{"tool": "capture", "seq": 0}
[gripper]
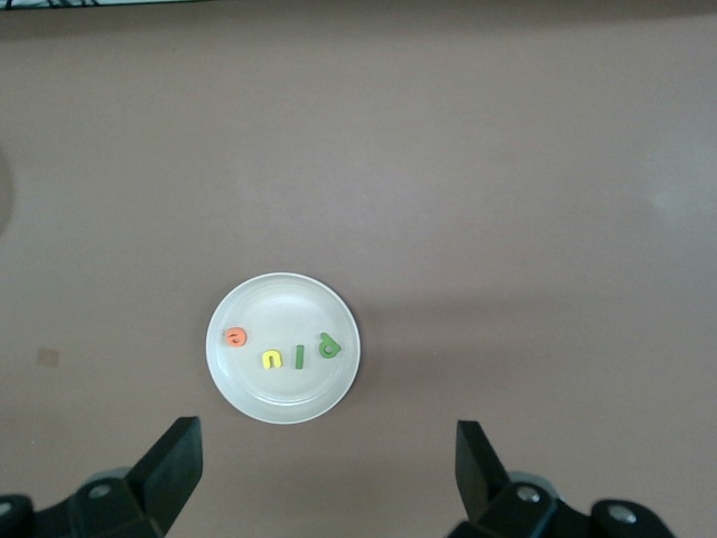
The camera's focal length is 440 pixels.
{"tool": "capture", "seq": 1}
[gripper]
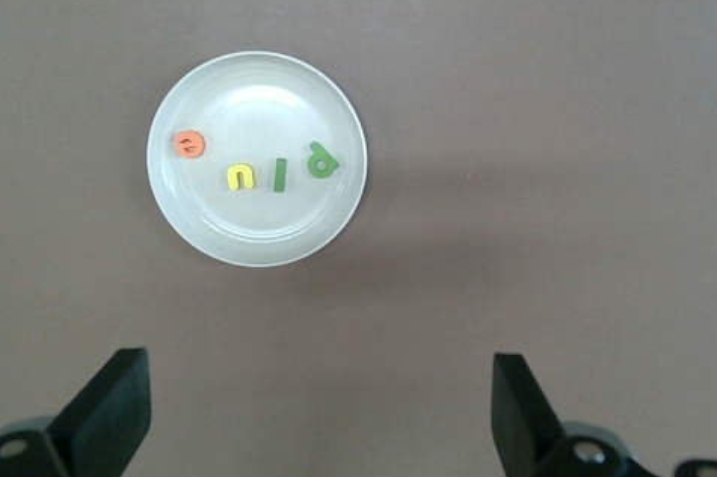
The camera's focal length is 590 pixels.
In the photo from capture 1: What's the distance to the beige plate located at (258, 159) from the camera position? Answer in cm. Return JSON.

{"answer_cm": 54.9}

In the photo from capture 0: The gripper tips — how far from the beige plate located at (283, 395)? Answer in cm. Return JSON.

{"answer_cm": 43.9}

